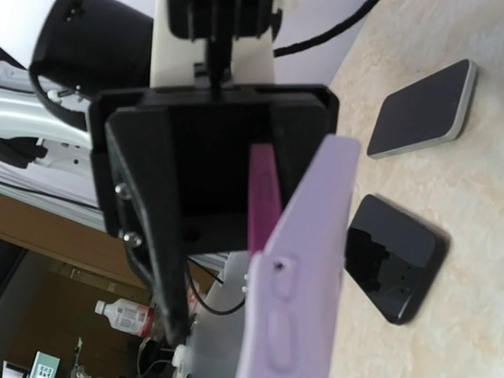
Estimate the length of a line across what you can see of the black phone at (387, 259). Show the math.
Real size: about 7.2 cm
Endpoints: (368, 297), (410, 216)
Size in pixels = sqrt((410 - 368)^2 + (297 - 216)^2) = 91 px
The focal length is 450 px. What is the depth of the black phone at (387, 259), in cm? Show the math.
Depth = focal length * real size / size in pixels = 450 * 7.2 / 91 = 35.6 cm
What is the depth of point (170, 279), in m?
0.11
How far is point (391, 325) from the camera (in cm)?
32.2
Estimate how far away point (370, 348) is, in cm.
33.6
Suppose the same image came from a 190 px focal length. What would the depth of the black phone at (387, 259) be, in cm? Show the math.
Depth = focal length * real size / size in pixels = 190 * 7.2 / 91 = 15.0 cm
